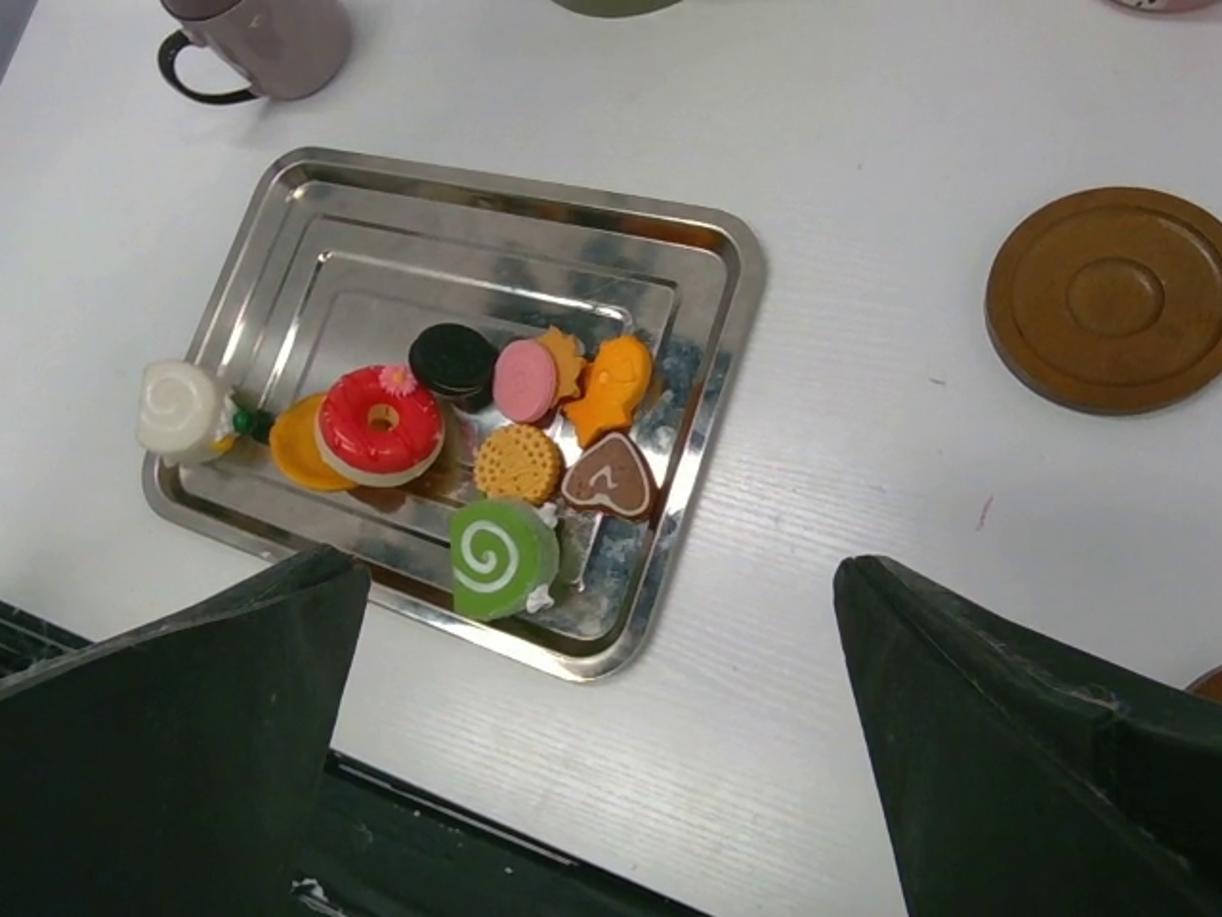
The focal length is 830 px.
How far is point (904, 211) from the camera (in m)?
0.423
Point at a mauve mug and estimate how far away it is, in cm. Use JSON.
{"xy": [275, 39], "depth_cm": 51.9}
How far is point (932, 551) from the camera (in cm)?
38.2
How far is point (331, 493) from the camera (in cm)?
48.5
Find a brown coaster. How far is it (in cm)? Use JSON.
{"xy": [1119, 281], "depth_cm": 37.7}
